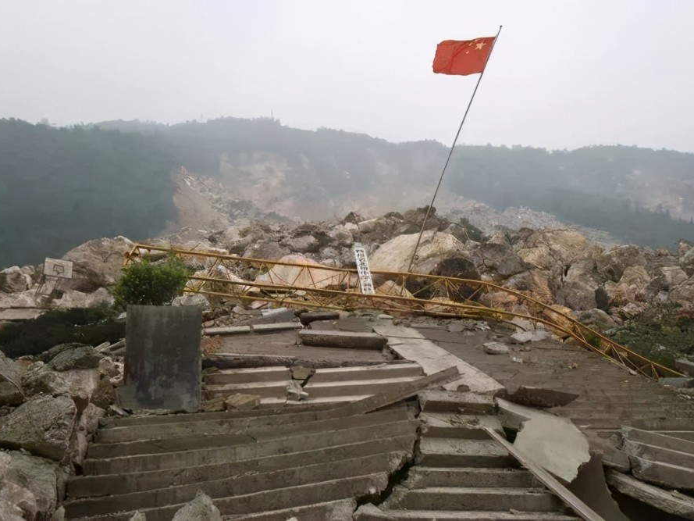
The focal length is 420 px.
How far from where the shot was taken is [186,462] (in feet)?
11.2

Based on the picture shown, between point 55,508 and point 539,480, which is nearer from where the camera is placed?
point 55,508

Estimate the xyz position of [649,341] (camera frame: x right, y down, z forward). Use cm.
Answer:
(733, 197, 1029)

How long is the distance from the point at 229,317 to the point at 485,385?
5.09 meters

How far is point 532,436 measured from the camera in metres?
4.36

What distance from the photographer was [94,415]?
377cm

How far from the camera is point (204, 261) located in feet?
47.0

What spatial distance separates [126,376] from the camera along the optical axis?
4327 millimetres

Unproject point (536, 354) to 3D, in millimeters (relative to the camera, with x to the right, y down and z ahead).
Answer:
(3469, 1716, 7758)

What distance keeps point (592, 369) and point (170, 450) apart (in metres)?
6.83

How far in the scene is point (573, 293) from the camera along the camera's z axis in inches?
602

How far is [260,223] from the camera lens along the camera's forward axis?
22.3 m

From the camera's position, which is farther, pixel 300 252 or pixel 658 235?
pixel 658 235

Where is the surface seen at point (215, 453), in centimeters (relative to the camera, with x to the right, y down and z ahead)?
(-109, 161, 350)

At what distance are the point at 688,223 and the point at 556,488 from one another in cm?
3130

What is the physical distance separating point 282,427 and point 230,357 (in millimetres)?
1815

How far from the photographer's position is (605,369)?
739 cm

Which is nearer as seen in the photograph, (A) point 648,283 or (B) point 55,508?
(B) point 55,508

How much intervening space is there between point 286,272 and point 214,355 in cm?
747

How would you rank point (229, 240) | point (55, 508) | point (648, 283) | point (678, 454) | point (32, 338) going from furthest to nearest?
point (229, 240)
point (648, 283)
point (32, 338)
point (678, 454)
point (55, 508)

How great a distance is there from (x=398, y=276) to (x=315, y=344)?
5351mm

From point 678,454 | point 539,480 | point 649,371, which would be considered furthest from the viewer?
point 649,371

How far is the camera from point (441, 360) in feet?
20.7
